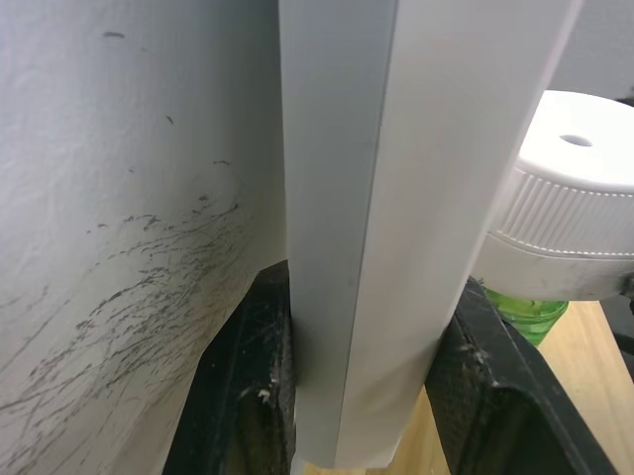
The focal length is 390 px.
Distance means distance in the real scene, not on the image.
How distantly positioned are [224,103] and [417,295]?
0.172ft

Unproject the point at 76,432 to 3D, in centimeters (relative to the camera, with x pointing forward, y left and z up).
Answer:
(7.4, 4.6, -3.8)

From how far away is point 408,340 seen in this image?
6.7cm

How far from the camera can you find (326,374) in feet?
0.244

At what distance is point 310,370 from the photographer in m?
0.075

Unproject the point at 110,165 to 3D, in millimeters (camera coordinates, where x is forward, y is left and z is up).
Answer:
(62, 32, 11)

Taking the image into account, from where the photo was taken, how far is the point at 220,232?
0.306 feet

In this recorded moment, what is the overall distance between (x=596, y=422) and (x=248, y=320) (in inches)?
15.36

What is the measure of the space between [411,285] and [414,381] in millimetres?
26

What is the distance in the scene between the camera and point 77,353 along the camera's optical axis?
0.224ft

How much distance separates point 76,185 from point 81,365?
34 millimetres

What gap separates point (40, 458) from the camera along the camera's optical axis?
6.8 cm

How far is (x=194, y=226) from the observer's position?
0.275ft

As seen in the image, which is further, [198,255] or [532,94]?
[198,255]

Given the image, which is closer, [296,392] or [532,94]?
[532,94]

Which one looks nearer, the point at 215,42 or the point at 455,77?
the point at 455,77

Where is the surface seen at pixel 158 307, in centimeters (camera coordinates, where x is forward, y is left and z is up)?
(8.3, 3.3, -1.5)

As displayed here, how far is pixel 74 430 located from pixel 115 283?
30 millimetres

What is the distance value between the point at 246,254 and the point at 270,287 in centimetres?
3.6

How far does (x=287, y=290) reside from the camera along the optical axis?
73 millimetres

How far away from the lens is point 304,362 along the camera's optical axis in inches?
2.94
